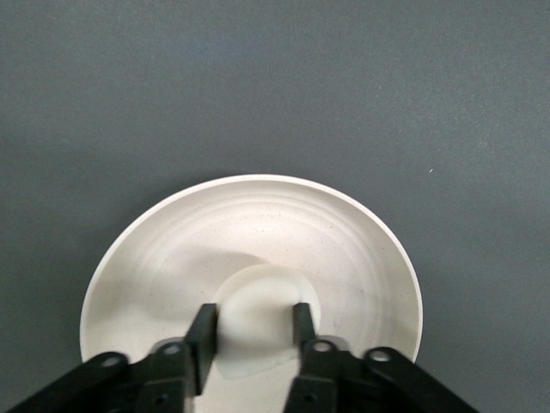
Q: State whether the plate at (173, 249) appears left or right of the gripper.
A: Hmm, left.
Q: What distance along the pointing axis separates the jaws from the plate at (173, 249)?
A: About 3.0 cm, forward only.
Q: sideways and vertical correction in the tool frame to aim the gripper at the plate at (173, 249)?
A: Move the gripper 5.0 cm to the left and 3.7 cm up.
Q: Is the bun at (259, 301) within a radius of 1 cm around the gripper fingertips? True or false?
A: False.
